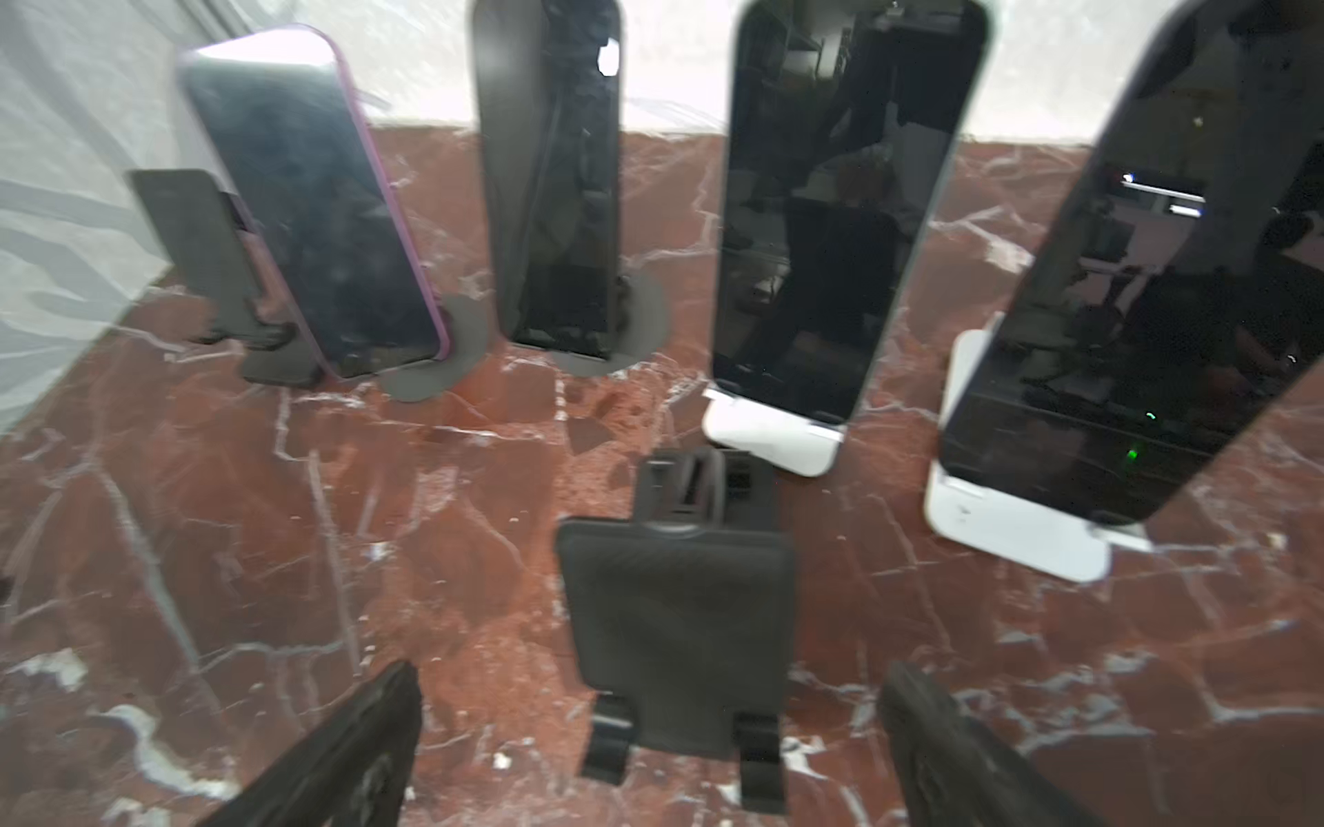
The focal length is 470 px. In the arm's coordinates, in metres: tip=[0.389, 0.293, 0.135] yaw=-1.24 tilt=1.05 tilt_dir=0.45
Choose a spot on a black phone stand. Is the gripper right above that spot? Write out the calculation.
Black phone stand: at (683, 575)
Going straight down, the gripper lands at: (690, 704)
Offset right in the picture ≈ 0.004 m
Offset up in the picture ≈ 0.026 m
Picture right, in the arm's axes = (cos(yaw), sin(yaw)) = (cos(-1.24), sin(-1.24)) = (0.325, -0.946)
Picture up, in the arm's axes = (-sin(yaw), cos(yaw)) = (0.946, 0.325)
Move = offset right · picture right + offset up · picture up = 0.004 · (0.325, -0.946) + 0.026 · (0.946, 0.325) = (0.026, 0.005) m
Target = tip + move = (0.389, 0.293) + (0.026, 0.005) = (0.415, 0.298) m
Length of the move = √(0.026² + 0.005²) = 0.026 m
Lined up (within 0.02 m)? 0.026 ≥ 0.02, so no
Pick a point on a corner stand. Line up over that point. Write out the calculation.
Corner stand: at (645, 329)
Going straight down, the gripper lands at: (690, 704)
Offset right in the picture ≈ -0.026 m
Offset up in the picture ≈ 0.196 m
Picture right, in the arm's axes = (cos(yaw), sin(yaw)) = (cos(-1.24), sin(-1.24)) = (0.325, -0.946)
Picture up, in the arm's axes = (-sin(yaw), cos(yaw)) = (0.946, 0.325)
Move = offset right · picture right + offset up · picture up = -0.026 · (0.325, -0.946) + 0.196 · (0.946, 0.325) = (0.177, 0.088) m
Target = tip + move = (0.389, 0.293) + (0.177, 0.088) = (0.566, 0.381) m
Length of the move = √(0.177² + 0.088²) = 0.198 m
Lined up before the move (within 0.02 m)? 0.198 ≥ 0.02, so no
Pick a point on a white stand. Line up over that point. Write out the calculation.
White stand: at (797, 443)
Going straight down, the gripper lands at: (690, 704)
Offset right in the picture ≈ 0.053 m
Offset up in the picture ≈ 0.109 m
Picture right, in the arm's axes = (cos(yaw), sin(yaw)) = (cos(-1.24), sin(-1.24)) = (0.325, -0.946)
Picture up, in the arm's axes = (-sin(yaw), cos(yaw)) = (0.946, 0.325)
Move = offset right · picture right + offset up · picture up = 0.053 · (0.325, -0.946) + 0.109 · (0.946, 0.325) = (0.120, -0.015) m
Target = tip + move = (0.389, 0.293) + (0.120, -0.015) = (0.509, 0.278) m
Length of the move = √(0.120² + (-0.015)²) = 0.121 m
Lined up before the move (within 0.02 m)? 0.121 ≥ 0.02, so no
